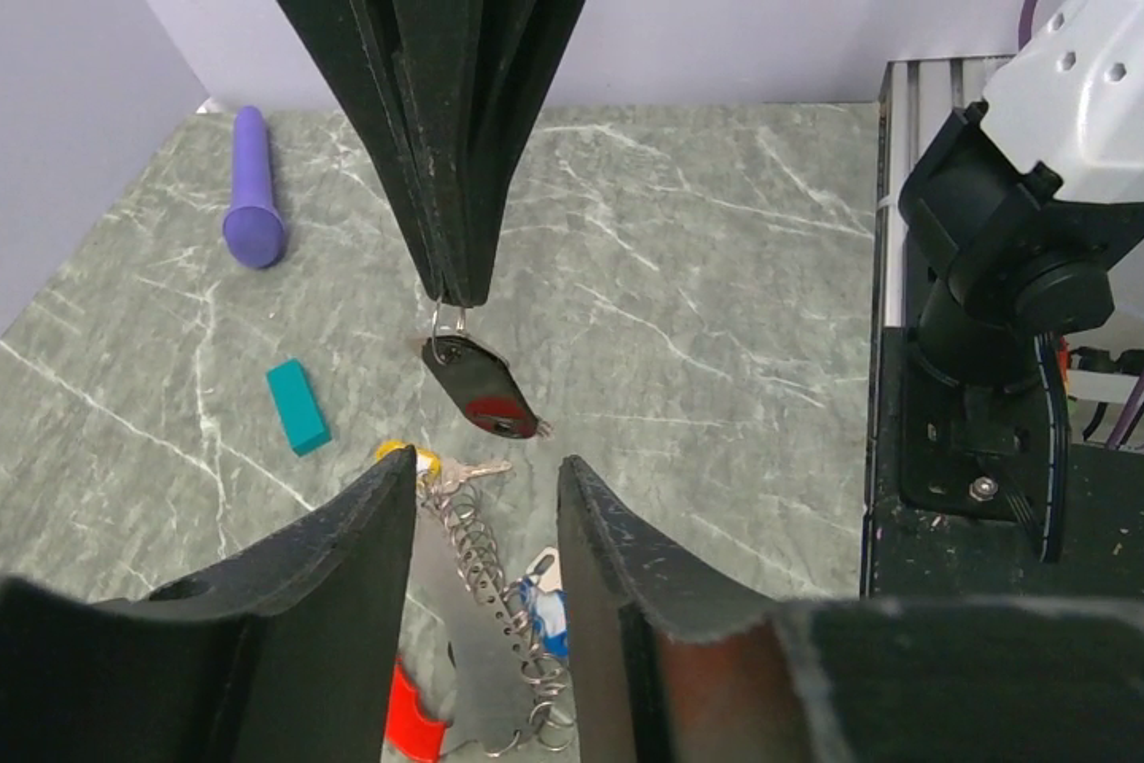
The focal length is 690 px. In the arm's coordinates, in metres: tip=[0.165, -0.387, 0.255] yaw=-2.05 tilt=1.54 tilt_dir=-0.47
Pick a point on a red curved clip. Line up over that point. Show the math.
Red curved clip: at (415, 732)
Where the gripper would land: (610, 712)
Offset right in the image ≈ -0.096 m
Offset up in the image ≈ -0.007 m
Image right, in the arm's axes = (cos(yaw), sin(yaw)) = (cos(-2.05), sin(-2.05)) = (-0.461, -0.887)
Image up, in the arm's axes = (-sin(yaw), cos(yaw)) = (0.887, -0.461)
Move = offset right · image right + offset up · image up = -0.096 · (-0.461, -0.887) + (-0.007) · (0.887, -0.461) = (0.038, 0.088) m
Goal = tip + move = (0.165, -0.387) + (0.038, 0.088) = (0.203, -0.299) m
Distance to move = √(0.038² + 0.088²) = 0.096 m
Lined up to begin with (within 0.02 m)? 0.096 ≥ 0.02, so no
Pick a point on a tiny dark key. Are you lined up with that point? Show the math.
Tiny dark key: at (467, 366)
Where the gripper would land: (610, 712)
Offset right in the image ≈ -0.005 m
Offset up in the image ≈ 0.027 m
Image right, in the arm's axes = (cos(yaw), sin(yaw)) = (cos(-2.05), sin(-2.05)) = (-0.461, -0.887)
Image up, in the arm's axes = (-sin(yaw), cos(yaw)) = (0.887, -0.461)
Move = offset right · image right + offset up · image up = -0.005 · (-0.461, -0.887) + 0.027 · (0.887, -0.461) = (0.026, -0.008) m
Goal = tip + move = (0.165, -0.387) + (0.026, -0.008) = (0.191, -0.395) m
Distance to move = √(0.026² + (-0.008)²) = 0.027 m
Lined up (within 0.02 m)? 0.027 ≥ 0.02, so no
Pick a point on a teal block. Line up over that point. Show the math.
Teal block: at (289, 385)
Where the gripper would land: (610, 712)
Offset right in the image ≈ -0.207 m
Offset up in the image ≈ 0.217 m
Image right, in the arm's axes = (cos(yaw), sin(yaw)) = (cos(-2.05), sin(-2.05)) = (-0.461, -0.887)
Image up, in the arm's axes = (-sin(yaw), cos(yaw)) = (0.887, -0.461)
Move = offset right · image right + offset up · image up = -0.207 · (-0.461, -0.887) + 0.217 · (0.887, -0.461) = (0.288, 0.084) m
Goal = tip + move = (0.165, -0.387) + (0.288, 0.084) = (0.453, -0.303) m
Distance to move = √(0.288² + 0.084²) = 0.300 m
Lined up to begin with (within 0.02 m)? 0.300 ≥ 0.02, so no
